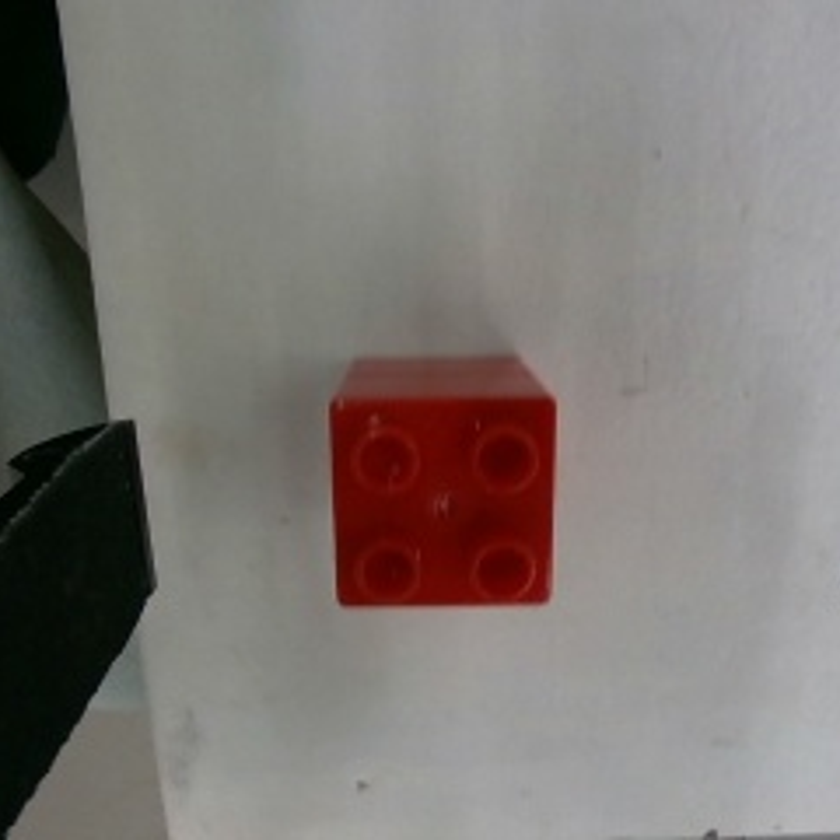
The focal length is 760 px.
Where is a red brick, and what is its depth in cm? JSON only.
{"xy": [439, 481], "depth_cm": 10.6}
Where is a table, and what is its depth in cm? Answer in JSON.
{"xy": [810, 211], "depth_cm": 14.1}
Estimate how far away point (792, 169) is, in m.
0.140
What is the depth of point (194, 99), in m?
0.131
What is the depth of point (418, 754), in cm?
16.2
